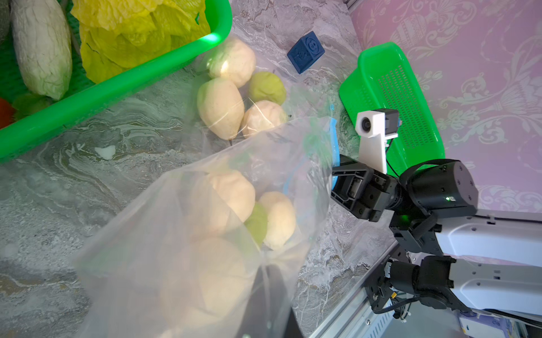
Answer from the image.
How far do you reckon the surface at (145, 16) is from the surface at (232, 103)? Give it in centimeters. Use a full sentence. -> distance from the surface at (145, 16) to the surface at (232, 103) is roughly 12.8 centimeters
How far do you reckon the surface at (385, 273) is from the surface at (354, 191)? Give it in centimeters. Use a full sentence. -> distance from the surface at (385, 273) to the surface at (354, 191) is roughly 33.8 centimeters
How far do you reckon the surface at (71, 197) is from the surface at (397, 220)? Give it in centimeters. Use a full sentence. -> distance from the surface at (71, 197) to the surface at (397, 220) is roughly 47.5 centimeters
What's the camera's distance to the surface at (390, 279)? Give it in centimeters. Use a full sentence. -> The surface at (390, 279) lies at roughly 45.9 centimeters from the camera.
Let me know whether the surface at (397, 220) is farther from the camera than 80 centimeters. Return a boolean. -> false
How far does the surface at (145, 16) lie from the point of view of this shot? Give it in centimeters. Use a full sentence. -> From the look of it, the surface at (145, 16) is 20.6 centimeters from the camera.
